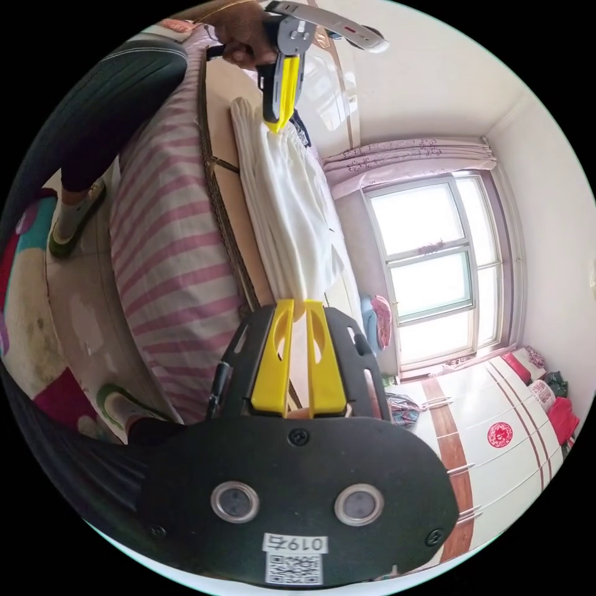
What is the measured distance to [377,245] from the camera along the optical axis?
2911mm

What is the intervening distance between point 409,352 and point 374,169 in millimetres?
3852

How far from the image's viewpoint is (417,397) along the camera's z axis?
2.384 m

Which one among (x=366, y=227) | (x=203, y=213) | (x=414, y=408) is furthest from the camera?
(x=366, y=227)

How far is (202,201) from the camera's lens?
0.738 ft

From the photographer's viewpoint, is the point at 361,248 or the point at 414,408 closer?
the point at 414,408

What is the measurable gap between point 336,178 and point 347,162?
1.193 feet

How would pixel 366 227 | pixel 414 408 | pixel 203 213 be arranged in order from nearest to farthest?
pixel 203 213 < pixel 414 408 < pixel 366 227

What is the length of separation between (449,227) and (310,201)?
3.932 m

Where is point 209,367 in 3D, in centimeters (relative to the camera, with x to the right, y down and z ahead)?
(-16.1, 11.7, 27.6)

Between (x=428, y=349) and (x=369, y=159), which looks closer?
(x=369, y=159)

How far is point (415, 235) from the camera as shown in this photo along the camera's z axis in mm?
2851

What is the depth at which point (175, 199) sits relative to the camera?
206 mm

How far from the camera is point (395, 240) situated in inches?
118.03

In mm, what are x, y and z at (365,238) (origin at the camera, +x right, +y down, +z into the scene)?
(1222, -1177, 2927)

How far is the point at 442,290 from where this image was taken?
2958 millimetres

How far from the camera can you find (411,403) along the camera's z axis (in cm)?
220.7

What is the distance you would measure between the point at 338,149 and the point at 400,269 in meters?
2.507

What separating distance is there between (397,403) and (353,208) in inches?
133.06

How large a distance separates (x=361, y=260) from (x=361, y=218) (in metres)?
0.783

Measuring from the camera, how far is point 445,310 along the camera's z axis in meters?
2.962

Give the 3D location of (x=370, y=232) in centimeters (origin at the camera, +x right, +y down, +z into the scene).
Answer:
(130.1, -127.9, 288.7)
